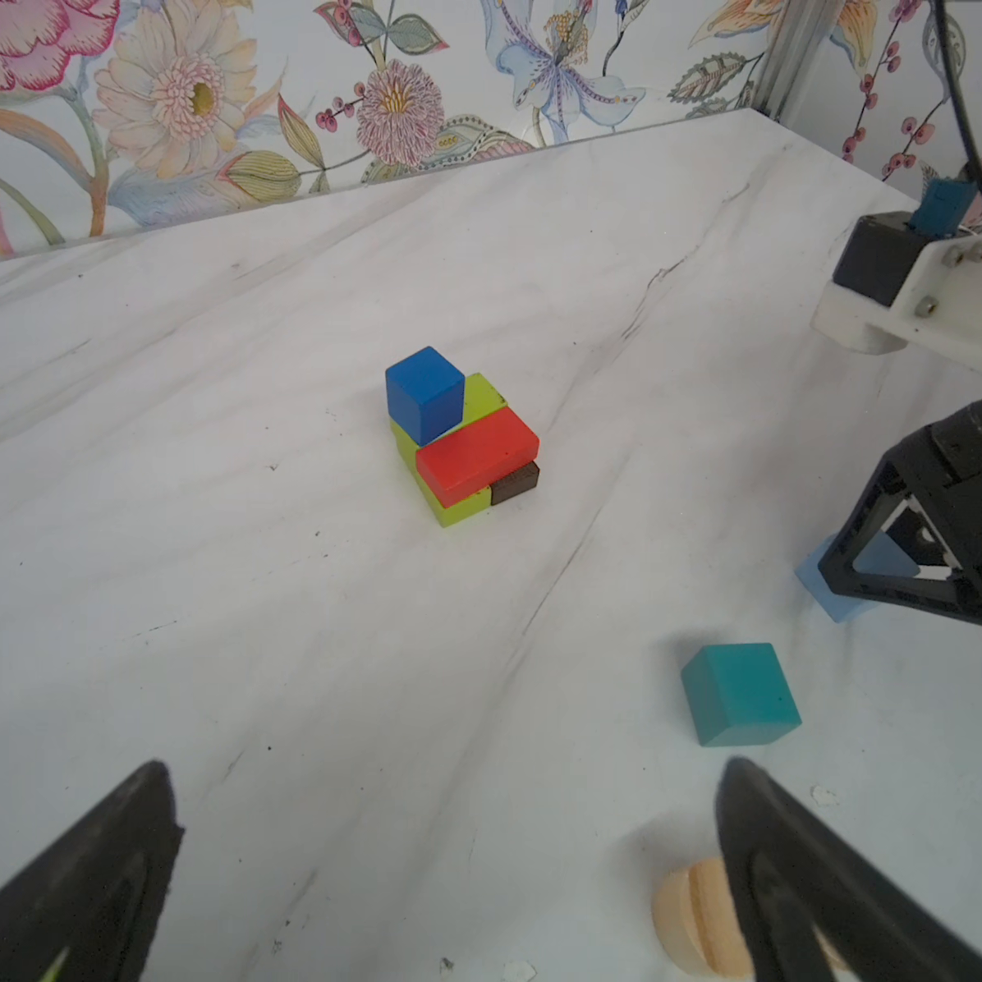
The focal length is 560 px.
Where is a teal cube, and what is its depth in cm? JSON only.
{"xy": [737, 689], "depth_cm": 21.9}
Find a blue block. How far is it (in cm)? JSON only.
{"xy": [425, 384], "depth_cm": 27.4}
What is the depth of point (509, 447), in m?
0.291
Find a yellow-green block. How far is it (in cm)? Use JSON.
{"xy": [474, 504], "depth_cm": 29.6}
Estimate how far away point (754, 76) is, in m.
0.666
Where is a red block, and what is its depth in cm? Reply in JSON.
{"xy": [480, 453], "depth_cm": 28.9}
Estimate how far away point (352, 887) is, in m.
0.204
